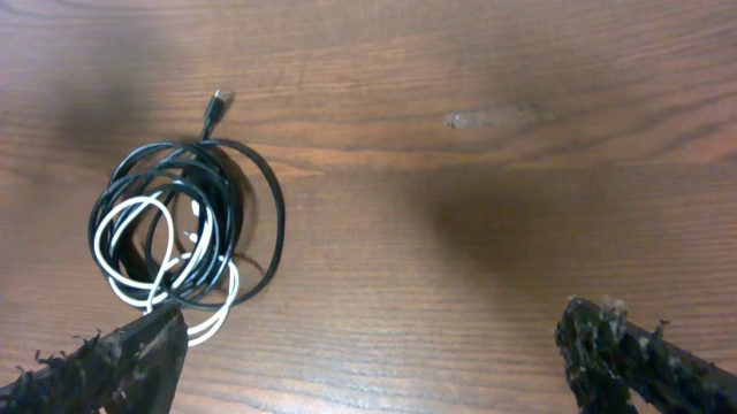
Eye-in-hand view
**Say which is nearer to the lens: the spot at pixel <283, 262> or the spot at pixel <86, 129>. Reply in plain English.**
The spot at pixel <283, 262>, by the look of it.

**Need depth of the spot at pixel <644, 143> from the camera. Reply in plain English.**
26.8 centimeters or so.

**Find the distance between the spot at pixel <716, 201> and the camera. Reply in plain English.**
24.8 centimeters.

**Between the spot at pixel <190, 181> and the spot at pixel <283, 262>, how far is it? Reply in plain English.**
Roughly 10.0 centimeters.

**camera to the spot at pixel <302, 153> distance pls
Reply in plain English.**
About 31.4 centimeters.

**How far are the spot at pixel <644, 143> and the spot at pixel <86, 129> from each other? Reply in plain English.**
Best guess: 48.6 centimeters.

**Give the depth of the spot at pixel <190, 181> relative to the camera. Reply in plain English.**
The spot at pixel <190, 181> sits about 29.7 centimeters away.

